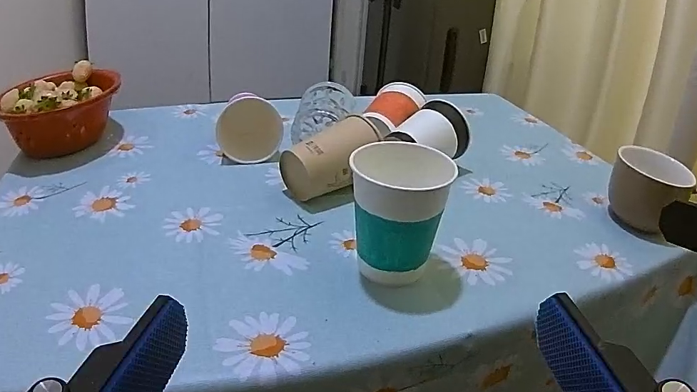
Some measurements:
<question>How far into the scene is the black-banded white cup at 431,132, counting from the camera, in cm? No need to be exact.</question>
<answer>Roughly 46 centimetres</answer>
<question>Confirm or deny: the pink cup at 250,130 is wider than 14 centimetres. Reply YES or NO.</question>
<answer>NO</answer>
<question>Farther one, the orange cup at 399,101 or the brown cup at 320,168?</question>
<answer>The orange cup</answer>
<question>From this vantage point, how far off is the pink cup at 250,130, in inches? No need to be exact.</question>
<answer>Roughly 18 inches</answer>
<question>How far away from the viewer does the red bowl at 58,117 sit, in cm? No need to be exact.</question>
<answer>Roughly 41 centimetres</answer>
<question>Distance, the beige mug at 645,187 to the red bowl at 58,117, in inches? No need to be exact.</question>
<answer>Roughly 25 inches</answer>
